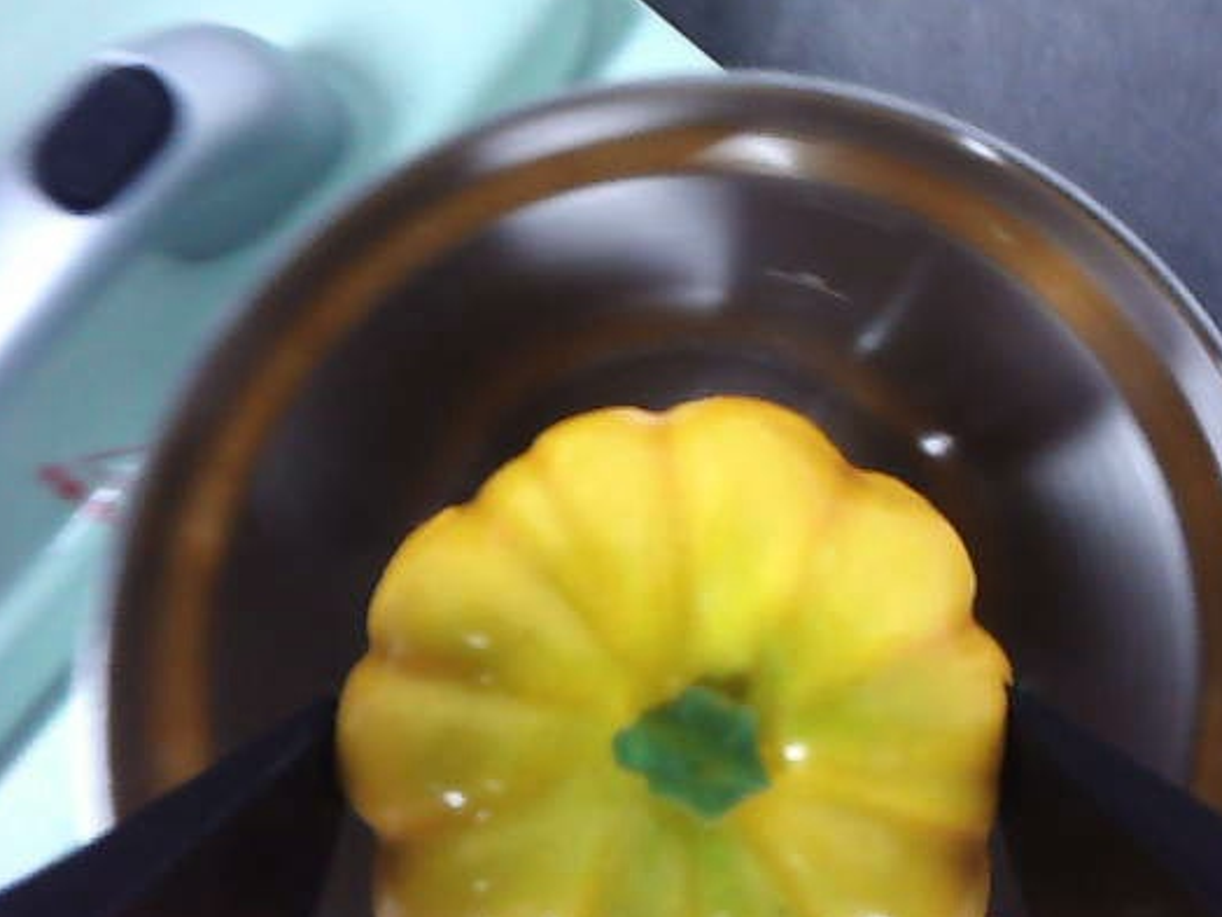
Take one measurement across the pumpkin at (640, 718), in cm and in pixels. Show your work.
Real size ≈ 6.5 cm
Edges: (341, 718), (1001, 718)
Size in pixels = 1001 - 341 = 660 px
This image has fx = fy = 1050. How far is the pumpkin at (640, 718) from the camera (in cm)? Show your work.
Distance = focal length * real size / size in pixels = 1050 * 6.5 / 660 = 10.3 cm
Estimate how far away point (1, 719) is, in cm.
20.7
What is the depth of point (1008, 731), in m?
0.110
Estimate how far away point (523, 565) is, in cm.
10.2
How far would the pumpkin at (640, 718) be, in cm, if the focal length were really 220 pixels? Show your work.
Distance = focal length * real size / size in pixels = 220 * 6.5 / 660 = 2.2 cm
